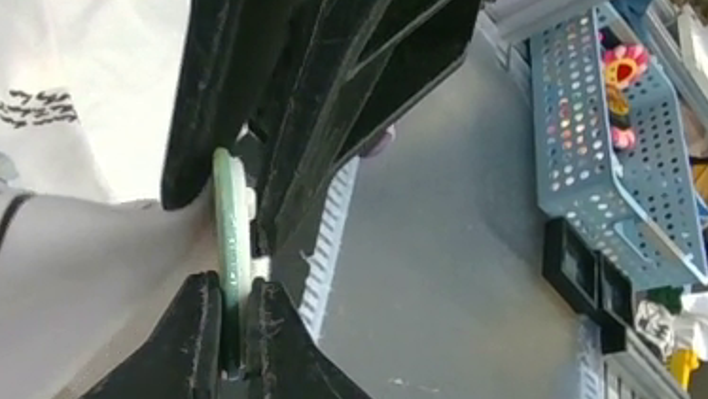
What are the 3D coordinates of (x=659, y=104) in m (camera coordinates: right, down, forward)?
(0.364, -0.115, 1.043)

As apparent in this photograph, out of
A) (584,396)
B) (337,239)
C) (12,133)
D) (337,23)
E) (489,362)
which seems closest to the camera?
(337,23)

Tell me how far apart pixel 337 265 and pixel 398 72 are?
384 millimetres

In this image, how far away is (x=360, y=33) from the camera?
5.85 inches

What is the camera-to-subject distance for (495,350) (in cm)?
69.8

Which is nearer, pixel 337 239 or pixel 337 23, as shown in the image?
pixel 337 23

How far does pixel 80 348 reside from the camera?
17.1 centimetres

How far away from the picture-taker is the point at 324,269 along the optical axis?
55.5cm

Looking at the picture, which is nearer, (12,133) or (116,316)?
(116,316)

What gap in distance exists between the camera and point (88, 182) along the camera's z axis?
0.415m

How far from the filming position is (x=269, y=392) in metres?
0.088

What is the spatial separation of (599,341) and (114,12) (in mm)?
597

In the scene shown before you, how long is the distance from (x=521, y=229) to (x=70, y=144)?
0.504 m

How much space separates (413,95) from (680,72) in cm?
130.9

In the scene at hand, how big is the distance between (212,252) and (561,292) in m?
0.699

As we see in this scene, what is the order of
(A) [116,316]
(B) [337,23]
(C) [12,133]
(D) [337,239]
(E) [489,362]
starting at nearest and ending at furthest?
(B) [337,23]
(A) [116,316]
(C) [12,133]
(D) [337,239]
(E) [489,362]

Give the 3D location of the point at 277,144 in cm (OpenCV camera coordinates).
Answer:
(-1.5, -1.0, 15.2)

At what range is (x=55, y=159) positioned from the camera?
40.4cm

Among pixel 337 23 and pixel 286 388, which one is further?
pixel 337 23

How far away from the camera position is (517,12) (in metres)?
0.912

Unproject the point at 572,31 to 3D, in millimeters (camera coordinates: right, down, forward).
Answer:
(236, -186, 937)

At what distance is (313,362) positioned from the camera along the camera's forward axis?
0.099 m

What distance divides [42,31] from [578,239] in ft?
1.953
